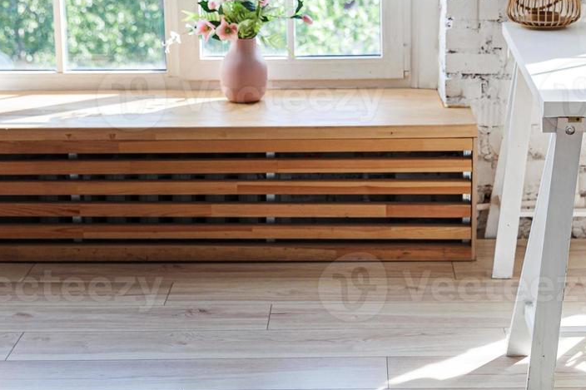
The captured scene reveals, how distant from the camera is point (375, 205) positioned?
335 cm

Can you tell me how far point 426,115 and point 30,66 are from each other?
1367 mm

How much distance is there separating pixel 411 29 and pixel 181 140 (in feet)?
2.93

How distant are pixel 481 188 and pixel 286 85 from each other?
748 millimetres

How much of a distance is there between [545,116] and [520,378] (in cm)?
75

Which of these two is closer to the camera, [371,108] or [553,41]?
[553,41]

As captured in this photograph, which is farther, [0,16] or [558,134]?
[0,16]

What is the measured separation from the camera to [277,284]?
3.27 meters

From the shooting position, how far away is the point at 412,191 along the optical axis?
3.32 metres

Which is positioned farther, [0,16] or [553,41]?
[0,16]

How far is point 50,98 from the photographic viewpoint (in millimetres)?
3684

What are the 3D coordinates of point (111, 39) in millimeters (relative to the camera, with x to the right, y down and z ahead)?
(-601, -521, 3758)

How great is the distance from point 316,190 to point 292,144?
16cm

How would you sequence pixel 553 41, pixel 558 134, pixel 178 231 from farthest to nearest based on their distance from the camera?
pixel 178 231, pixel 553 41, pixel 558 134

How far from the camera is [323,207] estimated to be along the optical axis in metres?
3.37

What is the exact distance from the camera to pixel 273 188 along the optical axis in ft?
11.0

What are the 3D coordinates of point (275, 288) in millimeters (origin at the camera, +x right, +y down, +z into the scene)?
(-47, 269, 3235)

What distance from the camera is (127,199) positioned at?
11.3ft

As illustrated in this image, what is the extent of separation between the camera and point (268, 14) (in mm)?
3481

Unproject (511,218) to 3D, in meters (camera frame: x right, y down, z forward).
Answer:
(0.63, 0.07, 3.15)

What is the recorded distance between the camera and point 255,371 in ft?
8.97

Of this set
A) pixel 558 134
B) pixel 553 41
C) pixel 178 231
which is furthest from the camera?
pixel 178 231

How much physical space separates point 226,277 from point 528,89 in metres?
1.05
